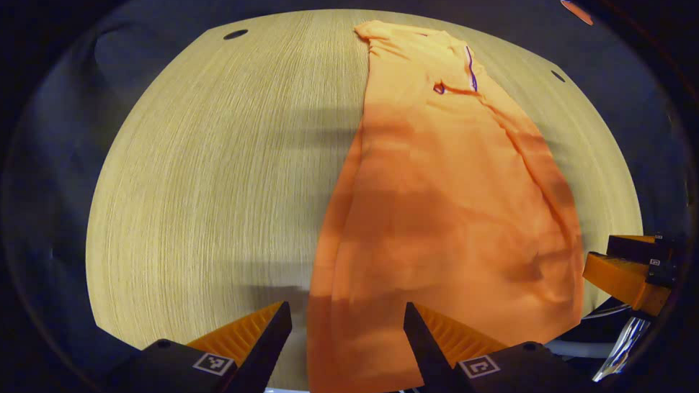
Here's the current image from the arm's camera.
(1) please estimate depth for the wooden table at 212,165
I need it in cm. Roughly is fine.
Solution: 22 centimetres from the camera.
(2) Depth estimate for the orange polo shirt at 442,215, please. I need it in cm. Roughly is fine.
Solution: Looks like 19 centimetres.
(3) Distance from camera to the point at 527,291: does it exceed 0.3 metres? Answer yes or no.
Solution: No.
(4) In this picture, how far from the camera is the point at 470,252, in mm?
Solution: Approximately 180 millimetres.
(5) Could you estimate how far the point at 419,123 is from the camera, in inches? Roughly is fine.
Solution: It's 9 inches away.
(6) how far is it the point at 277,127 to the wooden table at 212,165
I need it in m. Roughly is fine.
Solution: Estimated: 0.09 metres.
